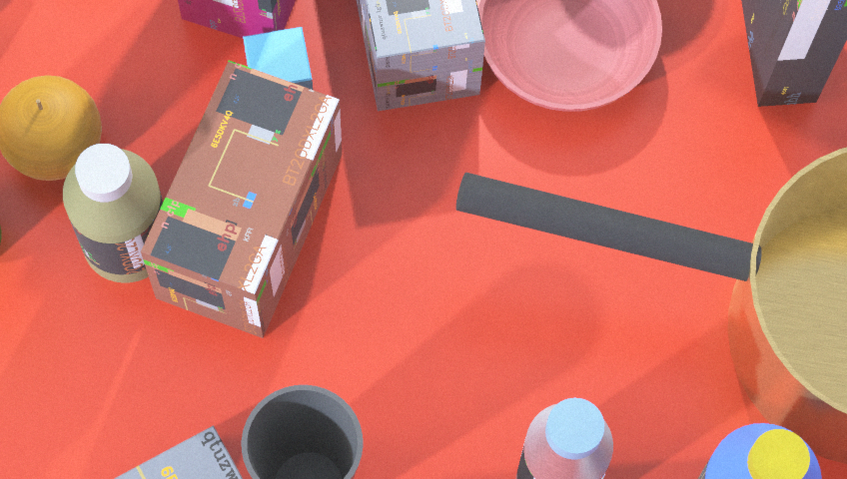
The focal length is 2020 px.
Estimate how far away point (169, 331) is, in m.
1.21
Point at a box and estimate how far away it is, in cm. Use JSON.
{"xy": [244, 199], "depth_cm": 114.7}
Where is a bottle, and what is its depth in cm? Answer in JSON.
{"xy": [112, 210], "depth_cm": 113.1}
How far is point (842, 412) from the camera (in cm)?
109.9
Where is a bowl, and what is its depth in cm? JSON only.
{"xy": [570, 48], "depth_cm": 127.2}
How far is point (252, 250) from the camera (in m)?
1.14
